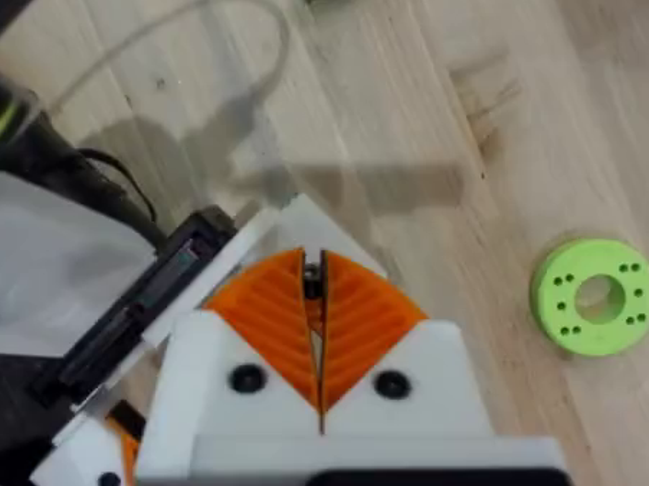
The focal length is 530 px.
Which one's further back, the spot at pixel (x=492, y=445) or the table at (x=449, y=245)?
The table at (x=449, y=245) is the farther one.
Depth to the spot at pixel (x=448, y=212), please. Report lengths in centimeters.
Roughly 40.1 cm.
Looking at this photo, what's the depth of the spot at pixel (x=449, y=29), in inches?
That's 15.2 in.
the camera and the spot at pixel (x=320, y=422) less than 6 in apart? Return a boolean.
true
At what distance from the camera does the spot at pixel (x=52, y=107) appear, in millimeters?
The depth is 382 mm.
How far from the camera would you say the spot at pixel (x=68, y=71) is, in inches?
Around 15.0 in.
